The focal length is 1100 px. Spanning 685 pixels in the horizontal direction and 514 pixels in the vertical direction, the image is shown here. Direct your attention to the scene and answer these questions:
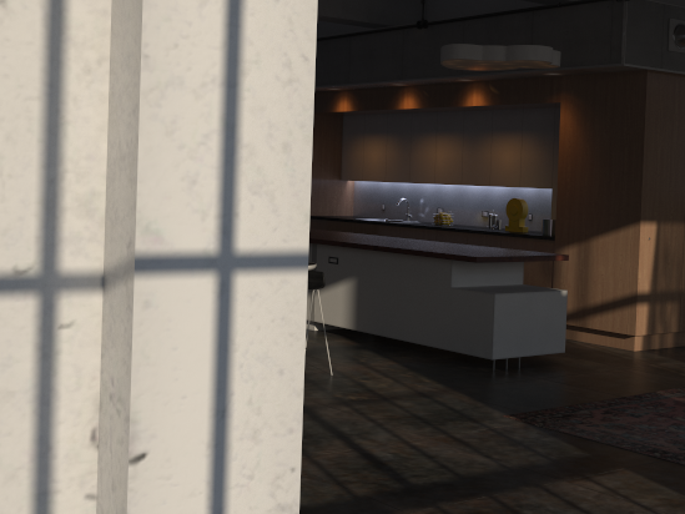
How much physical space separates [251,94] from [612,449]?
199 inches

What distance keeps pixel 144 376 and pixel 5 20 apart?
0.72 m

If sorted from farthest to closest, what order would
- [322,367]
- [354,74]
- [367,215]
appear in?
[367,215], [354,74], [322,367]

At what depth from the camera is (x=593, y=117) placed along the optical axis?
36.1 feet

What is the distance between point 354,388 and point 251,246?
244 inches

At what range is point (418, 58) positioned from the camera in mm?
12371

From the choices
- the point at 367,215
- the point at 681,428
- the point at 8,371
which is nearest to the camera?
the point at 8,371

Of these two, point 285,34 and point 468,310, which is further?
point 468,310

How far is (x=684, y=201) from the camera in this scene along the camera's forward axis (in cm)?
1096

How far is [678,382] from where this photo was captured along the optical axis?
9.11 m

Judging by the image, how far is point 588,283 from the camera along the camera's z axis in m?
11.1

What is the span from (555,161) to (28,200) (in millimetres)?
10510

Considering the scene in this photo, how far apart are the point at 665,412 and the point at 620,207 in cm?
335

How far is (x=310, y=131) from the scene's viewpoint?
2316 millimetres

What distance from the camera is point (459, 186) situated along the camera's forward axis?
13.7 m

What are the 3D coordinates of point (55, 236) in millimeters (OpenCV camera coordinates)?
(-555, -40, 2140)

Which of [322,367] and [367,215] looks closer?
[322,367]

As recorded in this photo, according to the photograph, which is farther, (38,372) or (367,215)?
(367,215)

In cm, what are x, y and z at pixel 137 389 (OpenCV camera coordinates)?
(-39, 25, 212)

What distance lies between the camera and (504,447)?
6.68 metres

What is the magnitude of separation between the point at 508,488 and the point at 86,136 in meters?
4.14

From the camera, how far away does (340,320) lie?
10.9 metres

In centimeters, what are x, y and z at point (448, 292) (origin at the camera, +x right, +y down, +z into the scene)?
(93, 31, 965)
